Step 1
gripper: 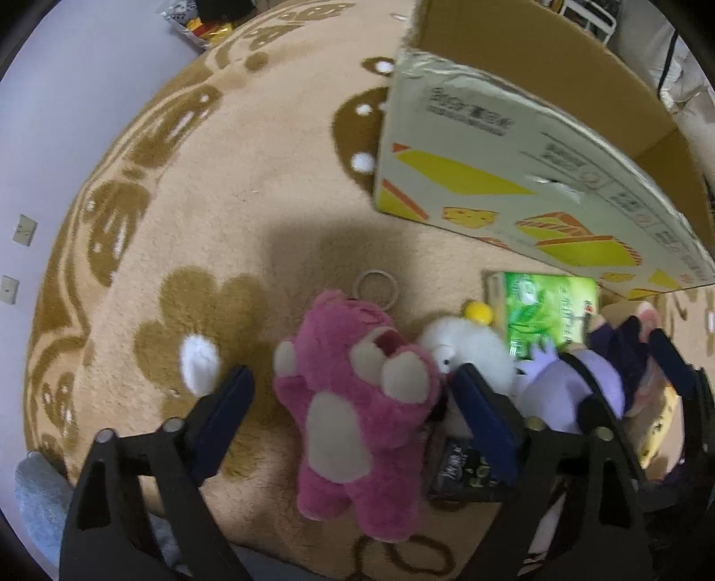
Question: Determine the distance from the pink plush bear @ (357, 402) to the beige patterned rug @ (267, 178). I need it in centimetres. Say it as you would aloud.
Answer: Fifteen centimetres

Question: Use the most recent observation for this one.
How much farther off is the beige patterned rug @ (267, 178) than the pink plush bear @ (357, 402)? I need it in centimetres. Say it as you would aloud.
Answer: Seven centimetres

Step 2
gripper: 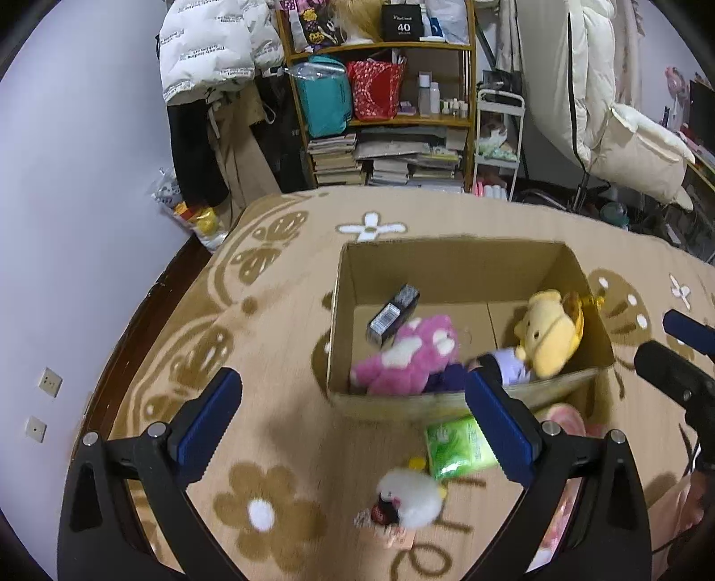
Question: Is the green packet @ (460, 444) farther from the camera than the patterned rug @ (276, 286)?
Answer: No

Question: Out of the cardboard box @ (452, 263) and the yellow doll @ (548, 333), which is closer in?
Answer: The yellow doll

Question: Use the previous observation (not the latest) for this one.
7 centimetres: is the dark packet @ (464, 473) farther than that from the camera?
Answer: Yes

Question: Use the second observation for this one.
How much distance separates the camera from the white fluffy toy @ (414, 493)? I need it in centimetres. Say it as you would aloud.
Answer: Eighteen centimetres

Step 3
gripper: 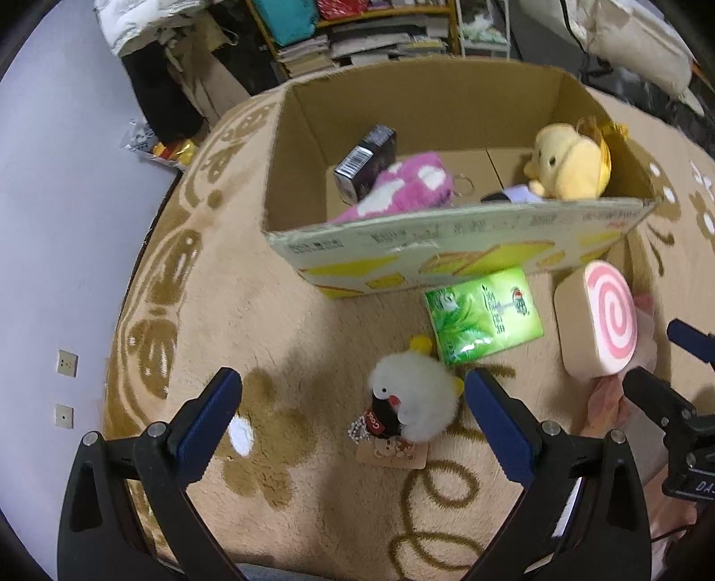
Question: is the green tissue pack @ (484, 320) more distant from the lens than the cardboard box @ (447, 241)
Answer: Yes

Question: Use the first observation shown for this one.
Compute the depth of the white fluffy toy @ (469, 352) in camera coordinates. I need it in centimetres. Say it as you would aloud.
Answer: Eleven centimetres

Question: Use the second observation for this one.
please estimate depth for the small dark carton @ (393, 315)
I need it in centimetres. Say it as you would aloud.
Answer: Twenty-seven centimetres

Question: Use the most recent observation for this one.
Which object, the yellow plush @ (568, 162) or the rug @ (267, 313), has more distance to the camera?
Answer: The rug

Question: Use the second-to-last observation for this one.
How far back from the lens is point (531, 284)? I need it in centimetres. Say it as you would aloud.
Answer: Twenty-nine centimetres

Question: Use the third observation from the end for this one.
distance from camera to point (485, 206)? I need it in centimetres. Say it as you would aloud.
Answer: Twelve centimetres

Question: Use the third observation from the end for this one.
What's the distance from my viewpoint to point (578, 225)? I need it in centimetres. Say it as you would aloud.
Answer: Ten centimetres

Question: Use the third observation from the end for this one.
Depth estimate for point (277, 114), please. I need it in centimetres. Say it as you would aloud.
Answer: Seventeen centimetres

